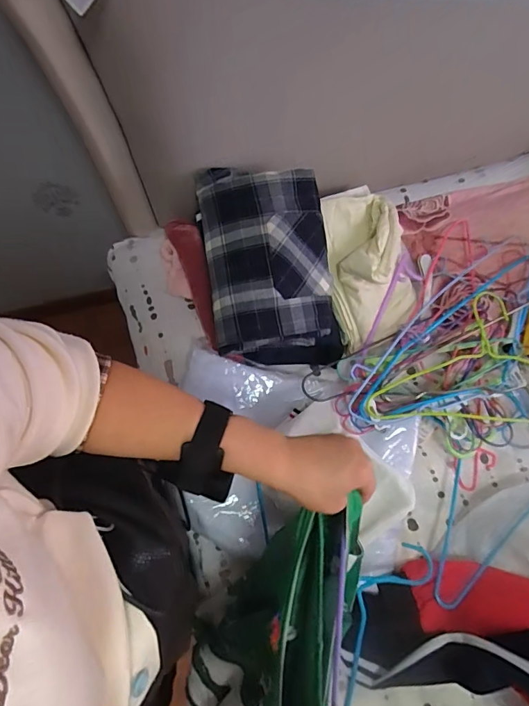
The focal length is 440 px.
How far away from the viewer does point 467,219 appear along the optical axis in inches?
30.92

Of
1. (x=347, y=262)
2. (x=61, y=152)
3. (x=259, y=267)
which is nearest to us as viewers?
(x=259, y=267)

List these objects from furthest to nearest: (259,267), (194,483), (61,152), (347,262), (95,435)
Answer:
1. (61,152)
2. (347,262)
3. (259,267)
4. (194,483)
5. (95,435)

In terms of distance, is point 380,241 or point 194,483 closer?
point 194,483

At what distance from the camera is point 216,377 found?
0.661 m

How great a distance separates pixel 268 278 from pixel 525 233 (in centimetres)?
51.7

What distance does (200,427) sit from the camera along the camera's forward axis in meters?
0.386

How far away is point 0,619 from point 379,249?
2.165 feet

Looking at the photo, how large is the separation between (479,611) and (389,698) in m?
0.178

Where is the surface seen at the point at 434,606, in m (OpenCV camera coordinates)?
(0.237, 0.352, 0.606)

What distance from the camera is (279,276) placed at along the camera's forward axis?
0.600 meters

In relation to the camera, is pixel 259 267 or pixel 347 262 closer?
pixel 259 267

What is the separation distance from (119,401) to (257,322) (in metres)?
0.287

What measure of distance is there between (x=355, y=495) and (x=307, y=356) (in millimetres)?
336

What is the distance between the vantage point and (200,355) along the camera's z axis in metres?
0.670

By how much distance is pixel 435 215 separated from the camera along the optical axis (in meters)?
0.828

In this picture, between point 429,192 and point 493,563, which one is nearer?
point 493,563

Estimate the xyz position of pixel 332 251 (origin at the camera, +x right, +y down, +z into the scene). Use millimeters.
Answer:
(111, -165, 714)

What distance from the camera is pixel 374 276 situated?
66.7cm

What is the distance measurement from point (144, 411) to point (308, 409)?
1.189 ft

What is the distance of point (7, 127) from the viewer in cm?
75.9

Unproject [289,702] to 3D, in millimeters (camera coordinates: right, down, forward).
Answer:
(21, 298, 368)

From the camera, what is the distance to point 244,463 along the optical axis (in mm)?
370
